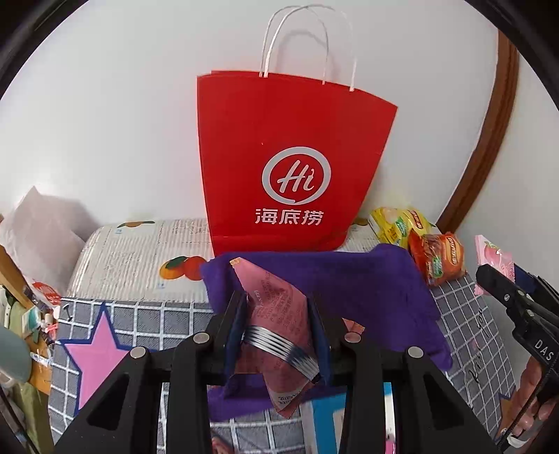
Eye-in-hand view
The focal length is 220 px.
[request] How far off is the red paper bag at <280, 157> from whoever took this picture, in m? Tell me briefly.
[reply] The camera is 0.227 metres from the red paper bag at <280, 157>.
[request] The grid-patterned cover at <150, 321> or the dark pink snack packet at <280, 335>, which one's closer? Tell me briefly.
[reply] It's the dark pink snack packet.
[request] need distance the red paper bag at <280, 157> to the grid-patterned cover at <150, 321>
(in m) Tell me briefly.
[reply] Roughly 0.270 metres in a straight line.
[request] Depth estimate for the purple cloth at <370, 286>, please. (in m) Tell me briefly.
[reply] 0.329 metres from the camera.
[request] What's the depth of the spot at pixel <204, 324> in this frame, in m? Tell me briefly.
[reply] It's 0.262 metres away.
